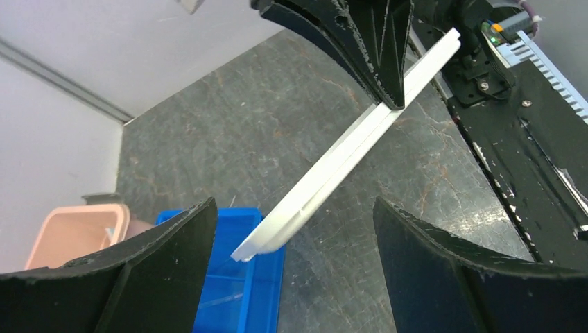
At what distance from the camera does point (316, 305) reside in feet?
1.318

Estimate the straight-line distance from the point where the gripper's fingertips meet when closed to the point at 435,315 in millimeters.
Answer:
80

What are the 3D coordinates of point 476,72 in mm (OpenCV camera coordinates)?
(244, -130, 408)

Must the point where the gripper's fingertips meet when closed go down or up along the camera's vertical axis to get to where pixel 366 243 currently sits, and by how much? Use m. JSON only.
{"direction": "down", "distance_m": 0.084}

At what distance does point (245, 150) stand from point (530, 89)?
1.461 feet

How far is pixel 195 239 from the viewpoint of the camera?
4.64 inches

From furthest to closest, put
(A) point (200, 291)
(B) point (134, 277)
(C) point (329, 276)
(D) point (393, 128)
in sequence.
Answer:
(D) point (393, 128)
(C) point (329, 276)
(A) point (200, 291)
(B) point (134, 277)

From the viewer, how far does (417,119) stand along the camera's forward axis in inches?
17.28

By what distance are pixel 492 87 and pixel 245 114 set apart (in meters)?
0.422

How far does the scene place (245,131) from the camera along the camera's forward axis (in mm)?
588

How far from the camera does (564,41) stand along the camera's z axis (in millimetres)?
389

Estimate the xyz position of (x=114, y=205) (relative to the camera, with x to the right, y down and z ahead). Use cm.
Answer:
(-27.4, 5.6, 44.2)

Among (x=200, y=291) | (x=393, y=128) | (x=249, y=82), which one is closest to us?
(x=200, y=291)

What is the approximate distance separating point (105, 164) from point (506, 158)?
2.715 ft

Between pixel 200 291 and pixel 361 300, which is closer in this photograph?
pixel 200 291

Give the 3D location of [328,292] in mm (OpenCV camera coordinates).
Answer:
(40, 168, 401)

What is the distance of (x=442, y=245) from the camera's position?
0.087 m

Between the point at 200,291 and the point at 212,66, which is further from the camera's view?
the point at 212,66

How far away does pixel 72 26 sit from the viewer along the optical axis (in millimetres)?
606

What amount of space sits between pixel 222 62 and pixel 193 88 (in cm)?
9.6

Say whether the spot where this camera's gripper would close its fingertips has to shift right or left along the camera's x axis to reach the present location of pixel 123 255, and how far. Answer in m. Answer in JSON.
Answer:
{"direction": "left", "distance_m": 0.045}

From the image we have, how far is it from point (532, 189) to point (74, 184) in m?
0.827

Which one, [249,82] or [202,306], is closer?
[202,306]

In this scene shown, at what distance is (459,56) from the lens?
1.396 feet

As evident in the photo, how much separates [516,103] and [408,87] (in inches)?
9.44

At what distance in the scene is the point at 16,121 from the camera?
59.9cm

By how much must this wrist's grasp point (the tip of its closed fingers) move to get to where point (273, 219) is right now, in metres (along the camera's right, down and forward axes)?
(-0.013, 0.013, 0.034)
